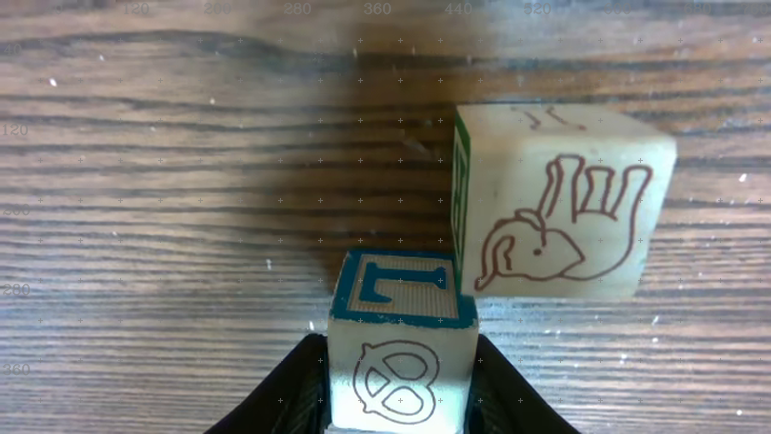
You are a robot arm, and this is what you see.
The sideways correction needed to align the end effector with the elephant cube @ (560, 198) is 2.8 centimeters right.
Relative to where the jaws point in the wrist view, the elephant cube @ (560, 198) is 4.8 centimeters up.
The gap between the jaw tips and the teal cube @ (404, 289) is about 2.1 centimeters.
